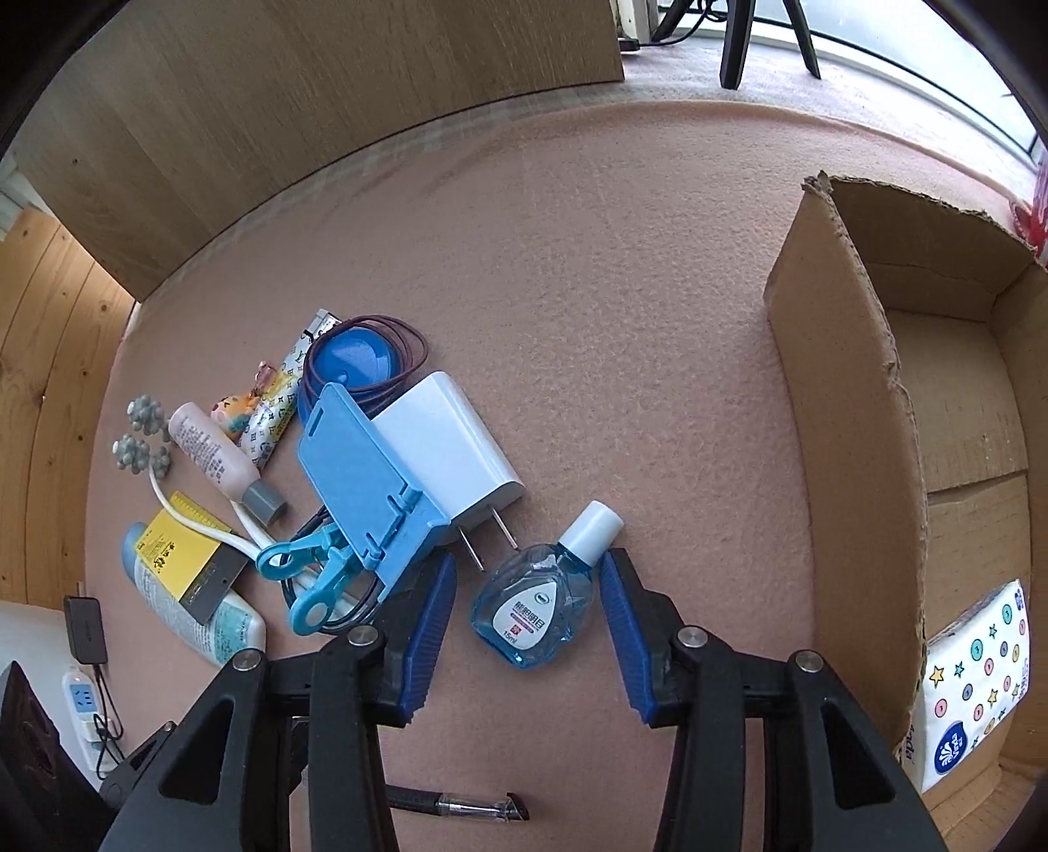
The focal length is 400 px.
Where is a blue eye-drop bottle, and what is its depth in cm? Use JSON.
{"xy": [532, 605], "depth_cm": 10.9}
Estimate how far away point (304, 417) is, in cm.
15.0
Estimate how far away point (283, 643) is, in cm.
14.3
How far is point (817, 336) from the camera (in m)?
0.089
